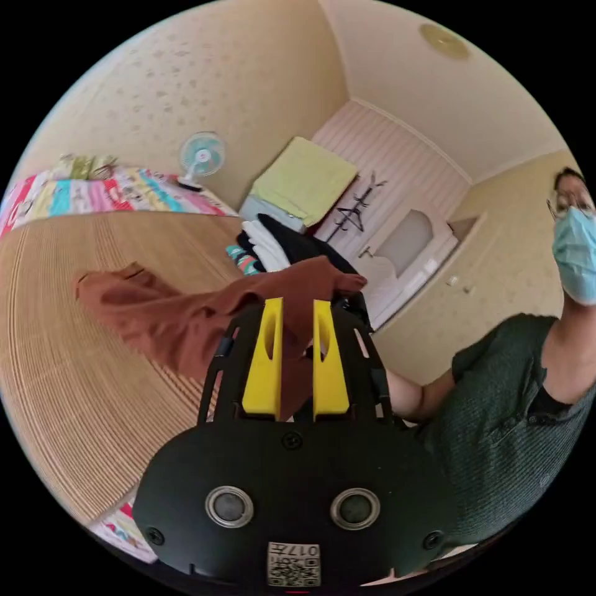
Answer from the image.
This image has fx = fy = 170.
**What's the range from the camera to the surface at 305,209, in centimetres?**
around 199.0 centimetres

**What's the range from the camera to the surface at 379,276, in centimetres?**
around 225.2 centimetres

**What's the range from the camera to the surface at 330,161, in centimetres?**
around 178.5 centimetres

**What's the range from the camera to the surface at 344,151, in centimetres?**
around 190.0 centimetres

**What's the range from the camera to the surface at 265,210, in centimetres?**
around 203.5 centimetres

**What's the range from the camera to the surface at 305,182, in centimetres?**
around 190.1 centimetres

